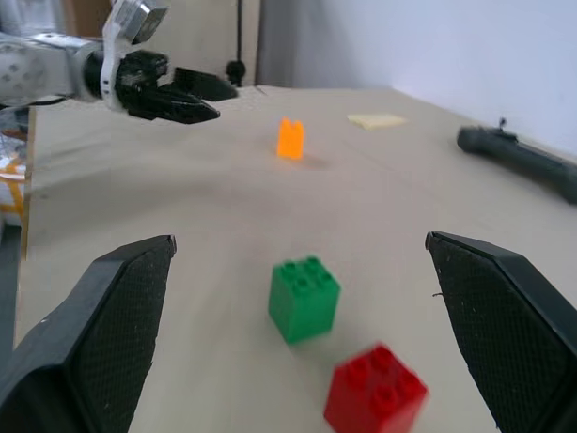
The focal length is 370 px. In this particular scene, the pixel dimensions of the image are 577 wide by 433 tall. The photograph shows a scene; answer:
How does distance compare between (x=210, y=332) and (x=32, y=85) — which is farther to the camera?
(x=32, y=85)

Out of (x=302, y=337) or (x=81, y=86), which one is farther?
(x=81, y=86)

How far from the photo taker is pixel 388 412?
0.151 m

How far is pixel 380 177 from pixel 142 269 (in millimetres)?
411

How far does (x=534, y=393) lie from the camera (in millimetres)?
62

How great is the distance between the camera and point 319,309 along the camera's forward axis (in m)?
0.219

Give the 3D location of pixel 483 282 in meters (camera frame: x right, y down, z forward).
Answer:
(0.040, 0.014, 0.076)

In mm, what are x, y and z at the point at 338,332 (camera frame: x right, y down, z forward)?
(32, 74, 237)

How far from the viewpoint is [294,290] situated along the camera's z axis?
21.1 cm

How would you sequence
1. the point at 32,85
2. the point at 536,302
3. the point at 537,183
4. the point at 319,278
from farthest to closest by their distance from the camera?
the point at 537,183, the point at 32,85, the point at 319,278, the point at 536,302

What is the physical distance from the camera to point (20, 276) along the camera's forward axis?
0.804 ft

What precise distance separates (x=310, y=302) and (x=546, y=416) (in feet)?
0.512

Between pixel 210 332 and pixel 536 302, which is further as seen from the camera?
pixel 210 332

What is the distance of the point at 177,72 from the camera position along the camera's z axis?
391 mm

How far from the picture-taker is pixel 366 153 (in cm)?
53.0

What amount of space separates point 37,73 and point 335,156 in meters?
0.344

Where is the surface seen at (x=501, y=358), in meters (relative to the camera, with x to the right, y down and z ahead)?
(0.041, 0.027, 0.071)

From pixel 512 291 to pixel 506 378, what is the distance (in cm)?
1.7

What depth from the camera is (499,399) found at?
7.1 centimetres

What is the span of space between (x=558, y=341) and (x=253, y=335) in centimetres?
18.8

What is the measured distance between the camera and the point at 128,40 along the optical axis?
0.341 m

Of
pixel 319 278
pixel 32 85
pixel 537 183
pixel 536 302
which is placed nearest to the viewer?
pixel 536 302

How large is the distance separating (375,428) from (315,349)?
73mm
